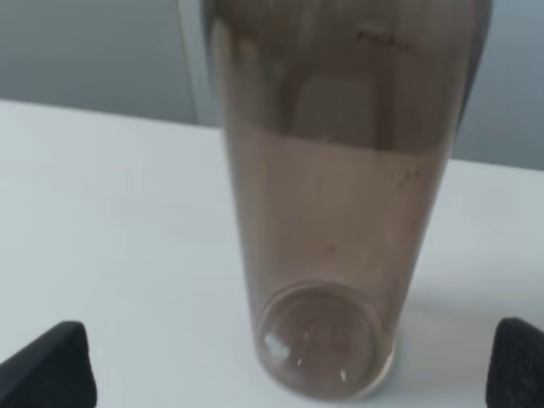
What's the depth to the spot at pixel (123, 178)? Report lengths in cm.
34.2 cm
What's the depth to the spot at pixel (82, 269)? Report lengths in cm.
29.2 cm
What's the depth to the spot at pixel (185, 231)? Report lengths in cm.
31.1 cm
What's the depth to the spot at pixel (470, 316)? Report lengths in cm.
27.2 cm
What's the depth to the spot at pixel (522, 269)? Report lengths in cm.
29.3 cm
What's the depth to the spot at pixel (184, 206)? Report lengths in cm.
32.6 cm
